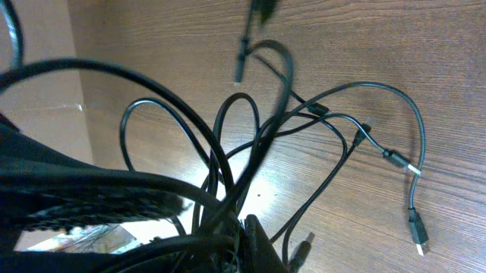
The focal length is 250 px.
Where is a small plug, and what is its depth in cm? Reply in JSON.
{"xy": [418, 227], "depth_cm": 25.8}
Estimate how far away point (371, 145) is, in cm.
27.3
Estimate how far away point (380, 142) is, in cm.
26.8
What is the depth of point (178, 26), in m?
0.435
